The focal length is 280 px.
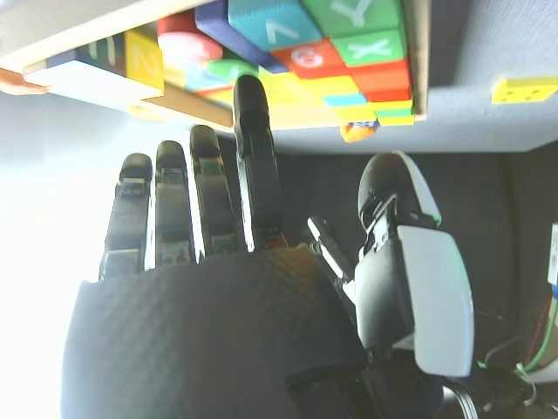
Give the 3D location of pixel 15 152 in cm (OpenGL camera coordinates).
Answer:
(-33.5, 8.2, -33.2)

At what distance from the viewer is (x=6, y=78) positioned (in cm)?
21.4

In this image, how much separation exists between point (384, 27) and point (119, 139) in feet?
1.445

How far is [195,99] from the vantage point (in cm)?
30.0

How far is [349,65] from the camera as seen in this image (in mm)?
147

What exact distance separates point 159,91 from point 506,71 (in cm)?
29.9

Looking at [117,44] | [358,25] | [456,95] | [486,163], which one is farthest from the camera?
[486,163]

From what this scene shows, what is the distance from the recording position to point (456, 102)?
0.346 metres

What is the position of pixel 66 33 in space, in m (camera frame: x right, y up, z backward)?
(-0.105, 0.090, -0.129)

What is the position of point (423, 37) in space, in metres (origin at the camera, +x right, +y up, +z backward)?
(0.070, 0.089, -0.133)

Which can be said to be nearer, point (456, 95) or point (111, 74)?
point (111, 74)

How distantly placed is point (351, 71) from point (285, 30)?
56mm

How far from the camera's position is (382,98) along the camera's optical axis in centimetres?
20.4

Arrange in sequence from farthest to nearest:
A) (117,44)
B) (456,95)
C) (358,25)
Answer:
1. (456,95)
2. (117,44)
3. (358,25)

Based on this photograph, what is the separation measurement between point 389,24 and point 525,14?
0.128 m

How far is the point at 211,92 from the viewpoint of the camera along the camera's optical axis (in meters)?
0.293

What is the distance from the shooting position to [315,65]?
0.148m

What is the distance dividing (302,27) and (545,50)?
218mm

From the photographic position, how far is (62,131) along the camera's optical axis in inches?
14.33

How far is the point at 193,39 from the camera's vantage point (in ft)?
0.423

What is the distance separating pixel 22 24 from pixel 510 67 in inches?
14.05

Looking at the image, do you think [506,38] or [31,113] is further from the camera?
[31,113]

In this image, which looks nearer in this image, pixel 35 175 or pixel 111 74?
pixel 111 74
